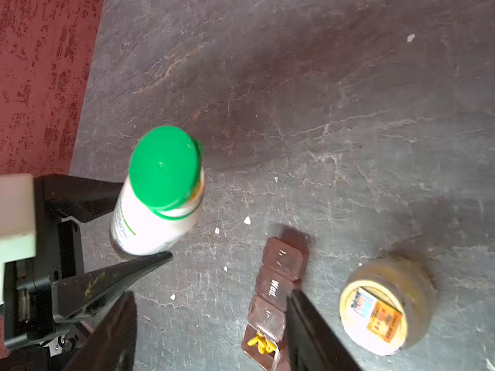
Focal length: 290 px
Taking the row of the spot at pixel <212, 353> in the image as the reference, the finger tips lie above it.
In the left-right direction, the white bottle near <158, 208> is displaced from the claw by 0.022 metres to the left.
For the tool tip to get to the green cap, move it 0.018 metres to the left, 0.017 metres up and 0.064 metres forward.
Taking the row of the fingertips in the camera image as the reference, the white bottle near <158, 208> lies above it.
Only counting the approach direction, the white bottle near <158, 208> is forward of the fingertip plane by 0.052 metres.
